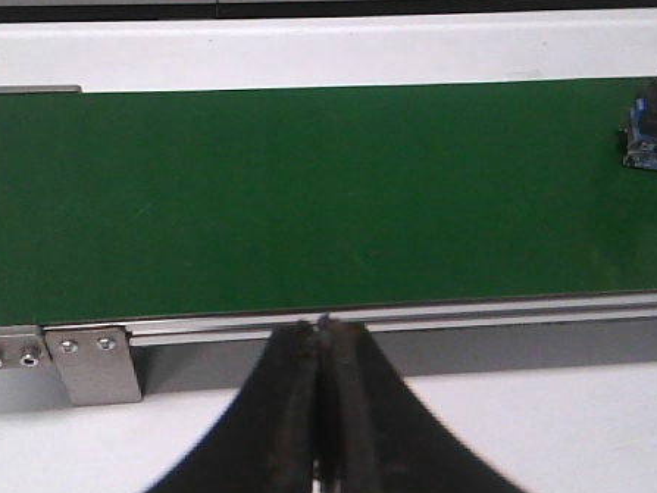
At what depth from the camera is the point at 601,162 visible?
0.398m

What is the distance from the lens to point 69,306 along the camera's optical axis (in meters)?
0.319

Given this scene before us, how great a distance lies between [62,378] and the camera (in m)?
0.378

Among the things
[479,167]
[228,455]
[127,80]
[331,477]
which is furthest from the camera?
[127,80]

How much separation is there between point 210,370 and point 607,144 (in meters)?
0.252

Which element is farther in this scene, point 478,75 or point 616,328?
point 478,75

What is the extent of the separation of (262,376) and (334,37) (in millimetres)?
493

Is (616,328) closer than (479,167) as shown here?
No

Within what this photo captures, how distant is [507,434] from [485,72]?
287mm

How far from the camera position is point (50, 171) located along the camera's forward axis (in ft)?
1.202

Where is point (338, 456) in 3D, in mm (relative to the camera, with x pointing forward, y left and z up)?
(92, -1, -26)

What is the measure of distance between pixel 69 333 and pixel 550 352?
25.2 cm

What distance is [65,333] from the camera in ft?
1.031

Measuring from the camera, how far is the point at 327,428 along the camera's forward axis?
0.106 meters

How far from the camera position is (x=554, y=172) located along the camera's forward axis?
390 millimetres

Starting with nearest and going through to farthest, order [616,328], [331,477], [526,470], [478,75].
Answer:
1. [331,477]
2. [526,470]
3. [616,328]
4. [478,75]

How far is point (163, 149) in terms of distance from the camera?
1.252 feet

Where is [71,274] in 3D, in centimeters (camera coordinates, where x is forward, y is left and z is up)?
(32.9, 11.7, -1.3)

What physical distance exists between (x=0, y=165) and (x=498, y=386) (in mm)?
284

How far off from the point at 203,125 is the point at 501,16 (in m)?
0.316

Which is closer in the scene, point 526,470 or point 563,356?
point 526,470

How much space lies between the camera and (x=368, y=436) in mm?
83

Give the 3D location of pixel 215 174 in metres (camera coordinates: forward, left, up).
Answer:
(0.373, 0.059, 0.038)
